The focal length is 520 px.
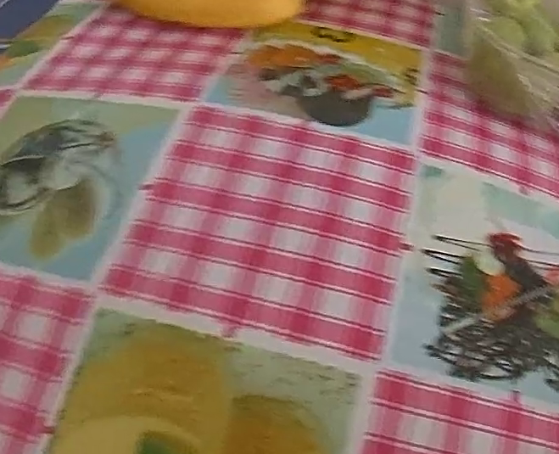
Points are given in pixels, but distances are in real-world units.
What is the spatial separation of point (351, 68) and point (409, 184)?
4.20 inches

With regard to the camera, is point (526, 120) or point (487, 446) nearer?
point (487, 446)

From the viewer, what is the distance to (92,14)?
37.1 centimetres

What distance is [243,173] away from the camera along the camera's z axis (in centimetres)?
26.5

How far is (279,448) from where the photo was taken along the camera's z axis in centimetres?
18.3

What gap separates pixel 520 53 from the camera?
262 millimetres

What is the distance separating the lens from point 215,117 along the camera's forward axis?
28.9 cm

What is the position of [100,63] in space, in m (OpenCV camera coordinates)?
(-0.117, -0.115, 0.325)

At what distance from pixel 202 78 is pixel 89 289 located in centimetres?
15.4

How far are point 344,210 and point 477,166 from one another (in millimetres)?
86

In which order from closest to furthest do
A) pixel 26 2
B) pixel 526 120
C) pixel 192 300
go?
pixel 192 300
pixel 526 120
pixel 26 2

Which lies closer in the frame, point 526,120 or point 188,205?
point 188,205

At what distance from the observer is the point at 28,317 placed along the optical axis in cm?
21.2

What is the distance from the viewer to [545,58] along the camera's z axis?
26.9 centimetres

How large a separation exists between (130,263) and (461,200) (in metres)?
0.17

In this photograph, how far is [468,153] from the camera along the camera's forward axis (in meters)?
0.28

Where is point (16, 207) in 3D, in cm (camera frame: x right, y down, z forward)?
(-13.7, -1.7, 25.1)

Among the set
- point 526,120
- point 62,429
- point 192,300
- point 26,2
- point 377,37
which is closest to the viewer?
point 62,429

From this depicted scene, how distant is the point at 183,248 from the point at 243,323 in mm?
48

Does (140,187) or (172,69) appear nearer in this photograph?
(140,187)

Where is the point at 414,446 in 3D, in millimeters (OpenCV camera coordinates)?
(53, 84, 186)

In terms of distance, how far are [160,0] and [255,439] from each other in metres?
0.30

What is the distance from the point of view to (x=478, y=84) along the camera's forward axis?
306mm
